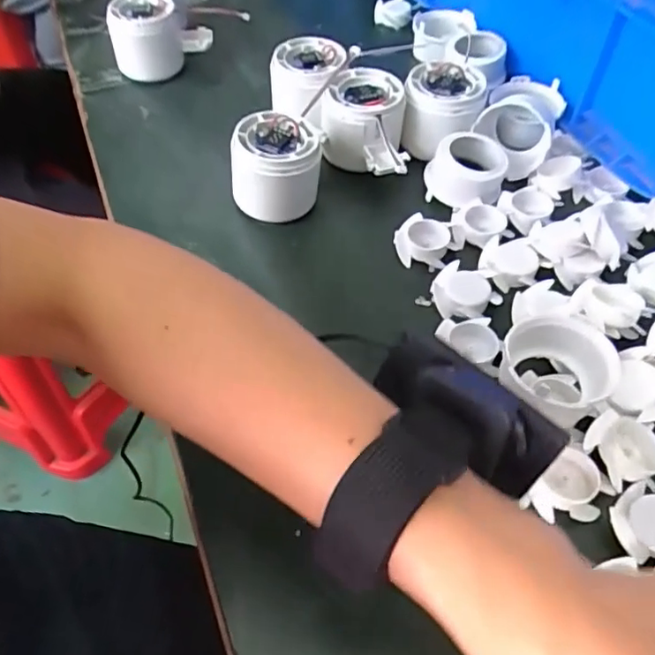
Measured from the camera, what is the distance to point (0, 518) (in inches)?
17.31

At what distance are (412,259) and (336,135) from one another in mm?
111

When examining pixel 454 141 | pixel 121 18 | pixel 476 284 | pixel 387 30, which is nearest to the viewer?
pixel 476 284

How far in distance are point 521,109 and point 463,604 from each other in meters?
0.35

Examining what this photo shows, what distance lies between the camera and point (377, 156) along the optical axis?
16.21 inches

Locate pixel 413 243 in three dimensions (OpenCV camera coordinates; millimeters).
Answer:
(54, -54, 373)

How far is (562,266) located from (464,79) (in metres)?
0.16

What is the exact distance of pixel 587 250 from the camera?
363mm

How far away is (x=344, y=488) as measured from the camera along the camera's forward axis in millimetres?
167

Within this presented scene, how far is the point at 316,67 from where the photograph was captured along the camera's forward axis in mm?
424

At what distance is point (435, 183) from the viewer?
1.329ft

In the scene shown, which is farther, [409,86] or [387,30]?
[387,30]

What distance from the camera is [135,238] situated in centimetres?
23.7

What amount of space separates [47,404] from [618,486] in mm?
858

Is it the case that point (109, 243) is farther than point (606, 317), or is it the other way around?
point (606, 317)

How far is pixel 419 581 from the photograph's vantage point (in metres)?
0.17

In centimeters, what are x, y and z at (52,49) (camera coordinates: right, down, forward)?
(-55.8, -56.2, 115.5)

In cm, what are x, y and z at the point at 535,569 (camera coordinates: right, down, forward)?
(5.7, 6.7, 16.1)

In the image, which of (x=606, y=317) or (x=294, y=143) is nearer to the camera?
(x=606, y=317)

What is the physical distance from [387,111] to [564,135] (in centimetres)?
14.8

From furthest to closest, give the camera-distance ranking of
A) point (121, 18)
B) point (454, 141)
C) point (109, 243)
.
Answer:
point (121, 18), point (454, 141), point (109, 243)

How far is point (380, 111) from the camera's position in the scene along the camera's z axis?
0.39 meters

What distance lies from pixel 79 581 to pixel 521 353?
1.155 feet
